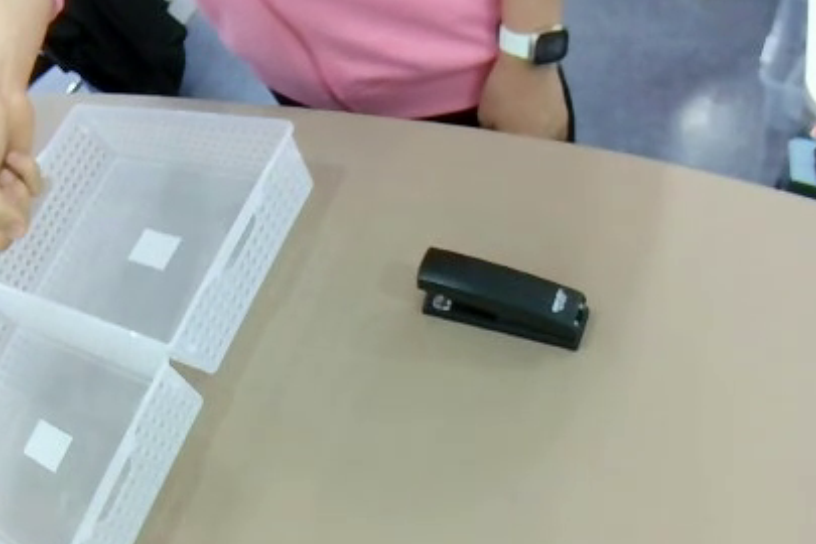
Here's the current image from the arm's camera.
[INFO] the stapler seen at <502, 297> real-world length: 116 mm
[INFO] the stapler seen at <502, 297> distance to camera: 467 mm
